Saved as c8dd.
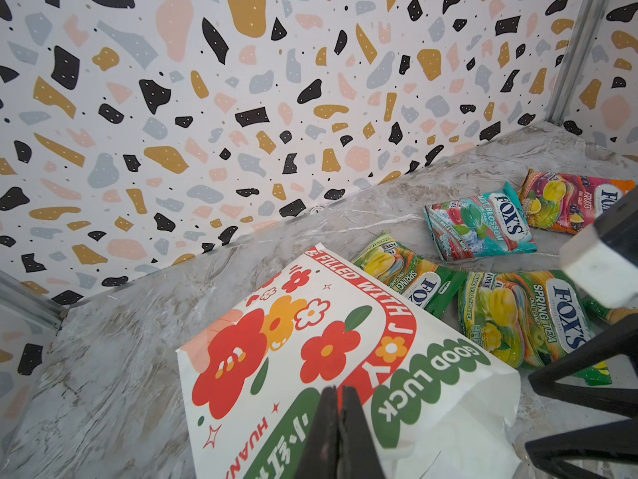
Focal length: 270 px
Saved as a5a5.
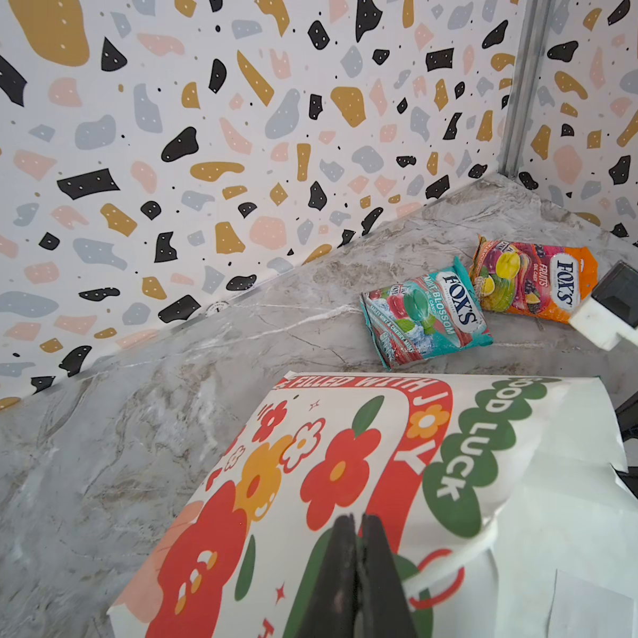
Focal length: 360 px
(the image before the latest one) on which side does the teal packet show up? right
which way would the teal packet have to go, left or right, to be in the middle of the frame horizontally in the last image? left
